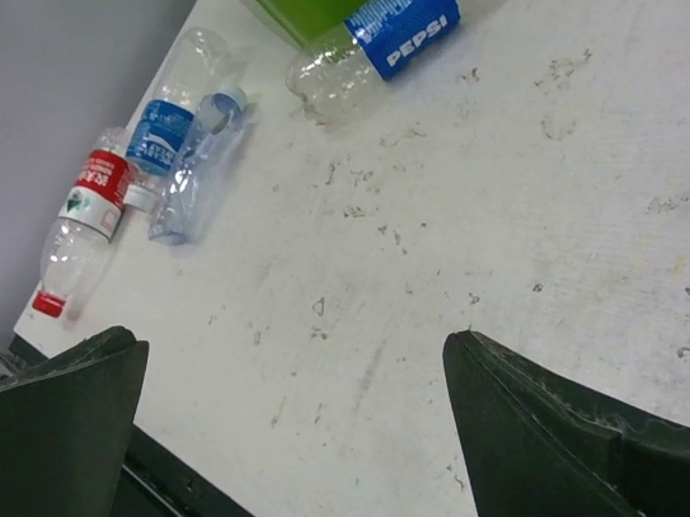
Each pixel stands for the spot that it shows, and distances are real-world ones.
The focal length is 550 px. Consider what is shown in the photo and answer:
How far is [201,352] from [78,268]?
0.24 meters

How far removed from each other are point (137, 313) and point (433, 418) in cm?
33.7

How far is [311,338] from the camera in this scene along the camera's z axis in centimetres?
39.5

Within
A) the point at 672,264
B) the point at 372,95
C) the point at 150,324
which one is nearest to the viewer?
the point at 672,264

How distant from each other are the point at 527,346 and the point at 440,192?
12.9 cm

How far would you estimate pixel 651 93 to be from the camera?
33.7cm

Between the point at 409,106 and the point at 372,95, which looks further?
the point at 372,95

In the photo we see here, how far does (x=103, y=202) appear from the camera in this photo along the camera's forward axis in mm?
599

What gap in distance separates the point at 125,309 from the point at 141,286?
2.9 cm

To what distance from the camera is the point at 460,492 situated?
29.2 centimetres

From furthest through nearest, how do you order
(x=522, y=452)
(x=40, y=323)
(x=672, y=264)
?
1. (x=40, y=323)
2. (x=672, y=264)
3. (x=522, y=452)

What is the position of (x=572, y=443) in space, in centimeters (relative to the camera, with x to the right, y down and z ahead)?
(3.4, 2.8, 8.4)

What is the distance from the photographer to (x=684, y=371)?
10.36 inches

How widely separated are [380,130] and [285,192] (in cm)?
9.9

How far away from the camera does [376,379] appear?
1.149 ft

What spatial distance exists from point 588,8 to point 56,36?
2.104 feet

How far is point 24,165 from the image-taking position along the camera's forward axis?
0.69 meters

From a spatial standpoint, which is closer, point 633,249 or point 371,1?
point 633,249

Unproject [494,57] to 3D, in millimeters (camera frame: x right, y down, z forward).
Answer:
(110, -149, 420)

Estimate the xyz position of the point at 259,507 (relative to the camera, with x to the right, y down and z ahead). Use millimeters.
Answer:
(-56, 163, 354)

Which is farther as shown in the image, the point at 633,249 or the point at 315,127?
the point at 315,127

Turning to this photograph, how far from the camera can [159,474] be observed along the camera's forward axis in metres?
0.43

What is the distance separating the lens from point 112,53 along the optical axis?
763mm
